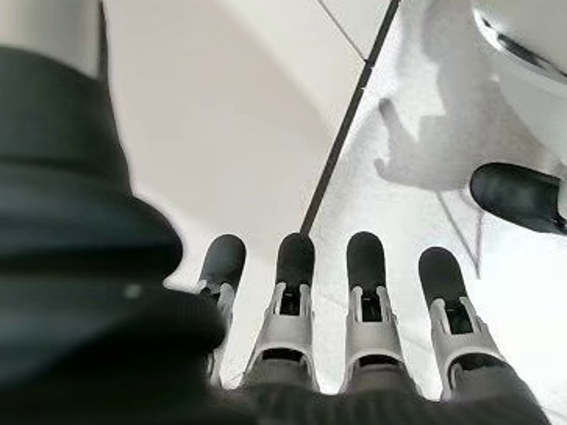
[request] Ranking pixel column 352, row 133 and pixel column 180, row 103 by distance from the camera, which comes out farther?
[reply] Pixel column 352, row 133.
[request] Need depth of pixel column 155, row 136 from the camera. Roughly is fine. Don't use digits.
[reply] Three hundred twenty-eight millimetres.
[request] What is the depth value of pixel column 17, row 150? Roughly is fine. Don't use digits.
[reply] Fifty-six millimetres.
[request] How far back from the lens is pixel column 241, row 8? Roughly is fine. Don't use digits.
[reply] Three hundred forty-seven millimetres.
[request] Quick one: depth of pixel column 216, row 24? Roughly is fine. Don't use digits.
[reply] Three hundred thirty-three millimetres.
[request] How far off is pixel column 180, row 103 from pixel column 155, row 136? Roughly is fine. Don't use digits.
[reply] Twenty-nine millimetres.
